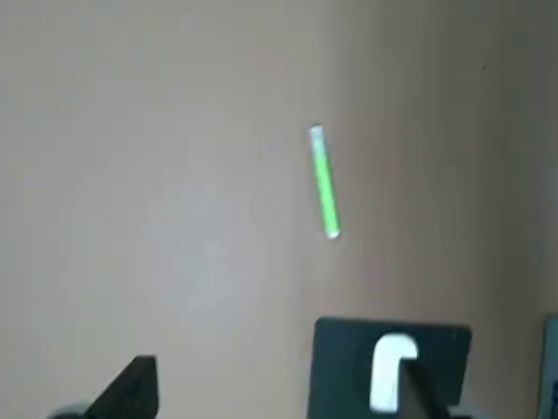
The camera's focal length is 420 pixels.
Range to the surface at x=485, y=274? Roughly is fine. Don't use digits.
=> fifty-one centimetres
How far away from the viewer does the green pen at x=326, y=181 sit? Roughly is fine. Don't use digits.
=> fifty centimetres
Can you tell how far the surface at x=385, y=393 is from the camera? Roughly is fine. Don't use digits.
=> fifty-four centimetres
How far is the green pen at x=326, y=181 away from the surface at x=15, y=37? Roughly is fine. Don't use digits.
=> thirty-nine centimetres
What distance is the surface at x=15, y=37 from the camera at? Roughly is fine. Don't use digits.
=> fifty centimetres
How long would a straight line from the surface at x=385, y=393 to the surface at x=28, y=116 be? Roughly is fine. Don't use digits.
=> fifty-six centimetres
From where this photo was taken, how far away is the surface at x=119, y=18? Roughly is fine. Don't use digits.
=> forty-eight centimetres
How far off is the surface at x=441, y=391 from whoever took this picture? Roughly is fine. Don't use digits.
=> fifty-four centimetres
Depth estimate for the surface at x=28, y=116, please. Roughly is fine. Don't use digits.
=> fifty-one centimetres
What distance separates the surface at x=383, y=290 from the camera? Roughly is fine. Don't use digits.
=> fifty-three centimetres
